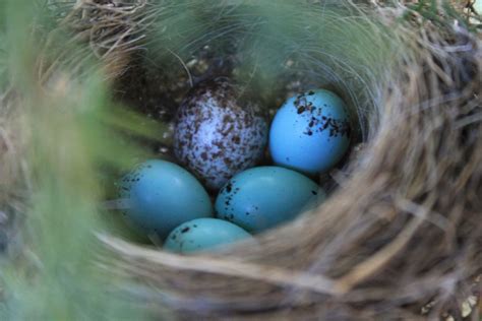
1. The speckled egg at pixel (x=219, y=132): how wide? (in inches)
0.7 inches
